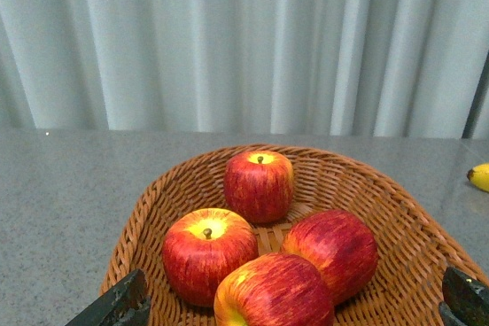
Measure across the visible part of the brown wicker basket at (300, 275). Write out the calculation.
Real size: about 24.1 cm
Edges: (105, 275), (485, 275)
Size in pixels = 485 - 105 = 380 px
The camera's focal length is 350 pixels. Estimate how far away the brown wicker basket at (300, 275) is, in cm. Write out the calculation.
Depth = focal length * real size / size in pixels = 350 * 24.1 / 380 = 22.2 cm
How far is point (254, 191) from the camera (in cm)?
32.7
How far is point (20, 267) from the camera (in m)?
0.32
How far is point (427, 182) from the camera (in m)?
0.48
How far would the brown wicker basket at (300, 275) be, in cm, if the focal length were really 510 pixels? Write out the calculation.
Depth = focal length * real size / size in pixels = 510 * 24.1 / 380 = 32.3 cm
